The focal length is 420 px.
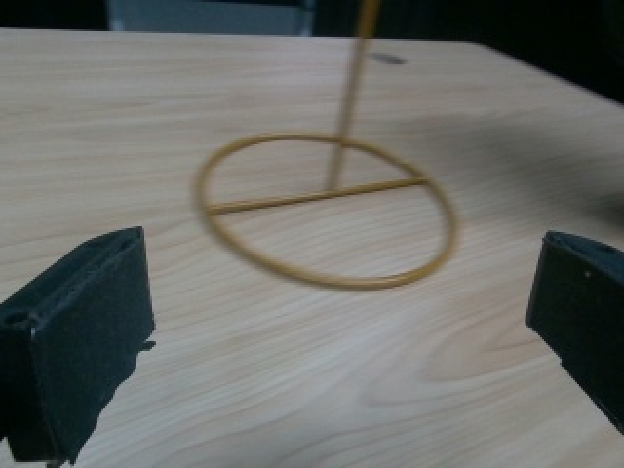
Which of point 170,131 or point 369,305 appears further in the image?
point 170,131

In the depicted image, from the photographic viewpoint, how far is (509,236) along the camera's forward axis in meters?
0.266

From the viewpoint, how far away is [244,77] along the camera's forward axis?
41.3 centimetres

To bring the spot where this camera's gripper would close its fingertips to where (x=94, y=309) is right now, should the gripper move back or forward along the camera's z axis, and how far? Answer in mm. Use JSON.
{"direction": "back", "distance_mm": 44}

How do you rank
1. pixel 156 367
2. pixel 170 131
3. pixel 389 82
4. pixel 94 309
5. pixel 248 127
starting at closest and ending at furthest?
1. pixel 94 309
2. pixel 156 367
3. pixel 170 131
4. pixel 248 127
5. pixel 389 82

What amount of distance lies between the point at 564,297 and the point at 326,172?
0.216 m

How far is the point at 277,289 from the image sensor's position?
19.8 centimetres

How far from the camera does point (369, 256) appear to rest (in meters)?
0.227

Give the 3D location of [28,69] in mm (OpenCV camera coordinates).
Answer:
(-239, -139, 348)

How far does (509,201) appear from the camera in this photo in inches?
11.89

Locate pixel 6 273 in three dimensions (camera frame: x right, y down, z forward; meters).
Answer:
(-0.132, 0.017, 0.179)

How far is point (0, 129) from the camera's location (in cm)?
26.8

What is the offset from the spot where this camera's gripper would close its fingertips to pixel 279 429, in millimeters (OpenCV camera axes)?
(-18, 60, 31)

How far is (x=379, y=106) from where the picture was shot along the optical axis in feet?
1.338

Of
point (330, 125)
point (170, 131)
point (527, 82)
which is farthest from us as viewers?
point (527, 82)

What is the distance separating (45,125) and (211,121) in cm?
11.3

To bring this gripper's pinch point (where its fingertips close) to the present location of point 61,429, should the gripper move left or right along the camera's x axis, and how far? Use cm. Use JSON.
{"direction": "left", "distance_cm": 4.4}

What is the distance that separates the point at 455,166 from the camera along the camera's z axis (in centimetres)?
33.1

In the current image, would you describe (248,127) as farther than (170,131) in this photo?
Yes

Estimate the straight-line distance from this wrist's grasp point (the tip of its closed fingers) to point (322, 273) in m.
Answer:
0.096

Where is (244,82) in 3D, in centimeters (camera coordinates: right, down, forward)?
(-6.4, -14.3, 40.0)

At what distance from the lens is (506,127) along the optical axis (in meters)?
0.420

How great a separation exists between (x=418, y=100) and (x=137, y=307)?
1.355 feet

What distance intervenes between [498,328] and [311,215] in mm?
114

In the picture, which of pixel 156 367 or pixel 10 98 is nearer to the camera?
pixel 156 367

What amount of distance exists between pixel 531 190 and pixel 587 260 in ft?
0.891

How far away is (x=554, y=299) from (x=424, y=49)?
2.044 feet
